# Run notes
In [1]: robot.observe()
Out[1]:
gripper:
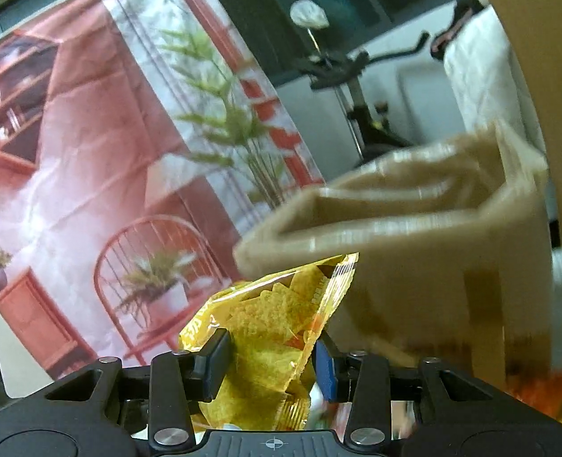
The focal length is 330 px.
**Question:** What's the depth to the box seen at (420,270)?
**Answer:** Approximately 246 mm

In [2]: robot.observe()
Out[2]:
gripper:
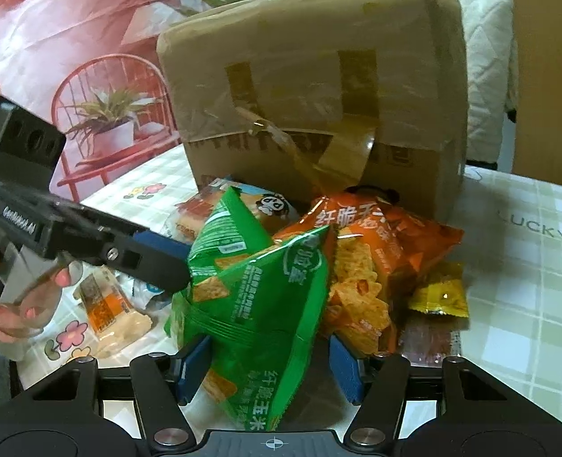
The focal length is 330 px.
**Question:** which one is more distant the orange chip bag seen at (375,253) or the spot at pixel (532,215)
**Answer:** The spot at pixel (532,215)

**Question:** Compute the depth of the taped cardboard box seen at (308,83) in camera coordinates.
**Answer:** Approximately 247 mm

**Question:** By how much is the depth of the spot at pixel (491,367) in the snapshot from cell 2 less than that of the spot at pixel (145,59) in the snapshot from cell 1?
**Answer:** 791 mm

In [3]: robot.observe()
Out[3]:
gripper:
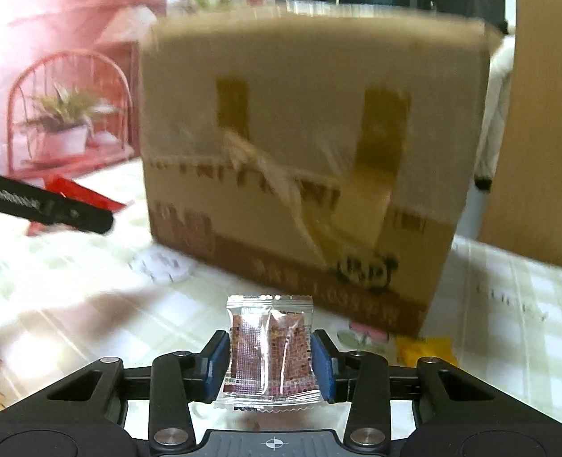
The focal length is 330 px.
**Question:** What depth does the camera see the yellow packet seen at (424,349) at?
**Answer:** Approximately 219 mm

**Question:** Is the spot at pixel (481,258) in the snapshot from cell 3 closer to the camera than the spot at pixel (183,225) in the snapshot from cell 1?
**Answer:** Yes

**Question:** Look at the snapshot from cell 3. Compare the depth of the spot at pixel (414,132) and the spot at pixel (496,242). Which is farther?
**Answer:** The spot at pixel (496,242)

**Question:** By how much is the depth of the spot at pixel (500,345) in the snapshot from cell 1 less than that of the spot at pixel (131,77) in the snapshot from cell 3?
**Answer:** 666 mm

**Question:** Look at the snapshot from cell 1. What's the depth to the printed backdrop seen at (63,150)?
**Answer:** Approximately 872 mm

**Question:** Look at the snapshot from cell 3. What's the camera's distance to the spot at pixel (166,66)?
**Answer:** Approximately 256 mm

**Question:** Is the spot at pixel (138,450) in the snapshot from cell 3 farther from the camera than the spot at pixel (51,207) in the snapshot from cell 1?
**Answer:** No

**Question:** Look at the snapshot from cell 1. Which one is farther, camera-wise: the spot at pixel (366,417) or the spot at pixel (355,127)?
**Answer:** The spot at pixel (355,127)

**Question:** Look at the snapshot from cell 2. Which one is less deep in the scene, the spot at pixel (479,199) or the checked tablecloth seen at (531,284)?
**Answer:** The checked tablecloth seen at (531,284)

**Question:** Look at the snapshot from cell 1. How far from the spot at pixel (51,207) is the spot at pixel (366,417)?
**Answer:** Approximately 1091 mm

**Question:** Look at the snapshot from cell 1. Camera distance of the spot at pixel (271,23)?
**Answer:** Approximately 1627 mm

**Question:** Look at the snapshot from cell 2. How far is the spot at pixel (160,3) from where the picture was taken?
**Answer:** Approximately 859 mm

